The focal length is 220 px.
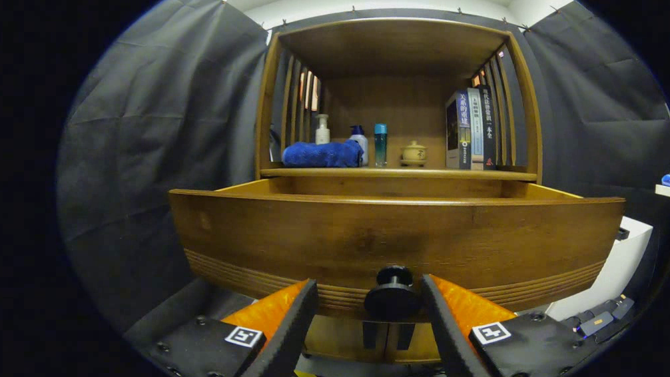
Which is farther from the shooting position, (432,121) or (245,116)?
(245,116)

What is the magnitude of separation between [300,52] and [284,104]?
0.665 feet

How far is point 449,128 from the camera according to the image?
611mm

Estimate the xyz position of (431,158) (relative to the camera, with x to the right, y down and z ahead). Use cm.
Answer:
(33.0, -12.3, 69.2)

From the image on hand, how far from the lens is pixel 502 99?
399mm

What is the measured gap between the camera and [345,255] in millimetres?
175

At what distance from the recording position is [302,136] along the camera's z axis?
629mm

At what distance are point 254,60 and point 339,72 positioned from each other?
3.186 feet

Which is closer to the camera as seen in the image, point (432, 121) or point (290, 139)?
point (290, 139)

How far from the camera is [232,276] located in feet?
0.731

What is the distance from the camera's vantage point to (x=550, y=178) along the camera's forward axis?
0.852m

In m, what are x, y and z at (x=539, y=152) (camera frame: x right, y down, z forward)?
(0.388, -0.087, 0.278)

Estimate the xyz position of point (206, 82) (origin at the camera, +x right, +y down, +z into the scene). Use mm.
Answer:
(-701, -625, 851)

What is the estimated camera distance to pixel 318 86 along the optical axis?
2.397 ft

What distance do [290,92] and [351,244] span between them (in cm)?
52.7

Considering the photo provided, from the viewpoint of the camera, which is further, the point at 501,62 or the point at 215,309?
the point at 215,309

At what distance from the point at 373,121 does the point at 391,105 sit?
0.307 feet

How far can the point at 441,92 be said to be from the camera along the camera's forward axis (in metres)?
0.644

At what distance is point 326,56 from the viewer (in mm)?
547

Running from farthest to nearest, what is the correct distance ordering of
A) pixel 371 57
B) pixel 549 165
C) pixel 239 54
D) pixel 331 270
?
pixel 239 54 > pixel 549 165 > pixel 371 57 > pixel 331 270

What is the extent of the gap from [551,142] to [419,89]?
105.3 centimetres

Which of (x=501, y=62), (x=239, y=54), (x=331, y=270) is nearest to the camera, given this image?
(x=331, y=270)

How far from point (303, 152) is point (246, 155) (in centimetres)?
87.2
